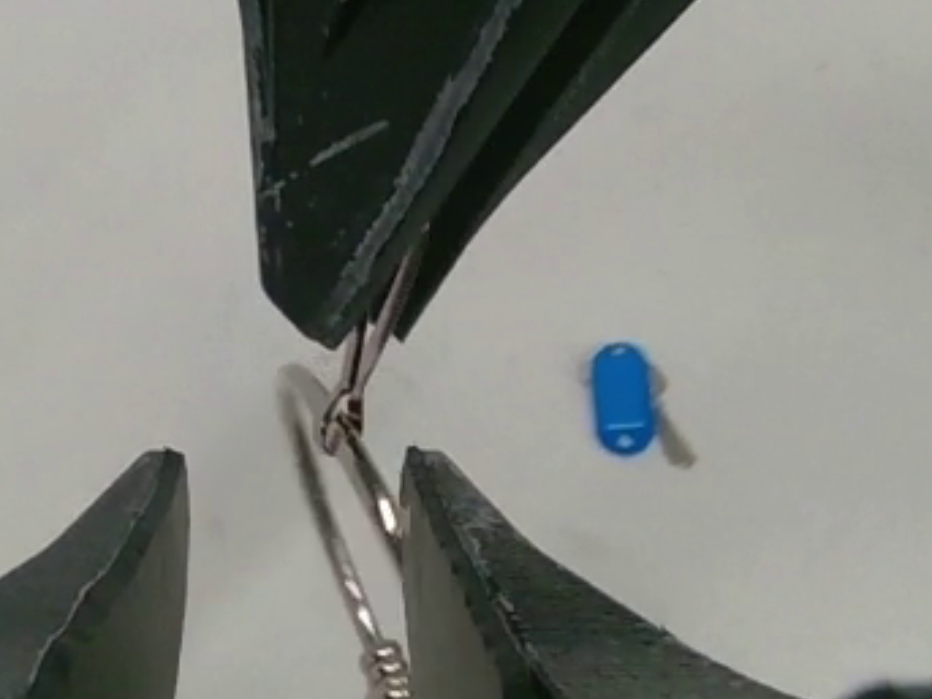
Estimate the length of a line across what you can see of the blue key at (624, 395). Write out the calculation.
True size ≈ 4.5 cm
Opposite edges: (620, 343), (629, 454)
Apparent size = √((629 − 620)² + (454 − 343)²) = 111 px
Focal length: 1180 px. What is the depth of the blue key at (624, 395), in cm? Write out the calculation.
Distance = focal length × true size ÷ apparent size = 1180 × 4.5 ÷ 111 = 47.8 cm
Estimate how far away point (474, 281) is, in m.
0.51
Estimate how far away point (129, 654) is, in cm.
9.6
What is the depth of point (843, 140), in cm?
52.9
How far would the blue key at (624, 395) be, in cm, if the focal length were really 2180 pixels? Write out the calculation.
Distance = focal length × true size ÷ apparent size = 2180 × 4.5 ÷ 111 = 88.4 cm
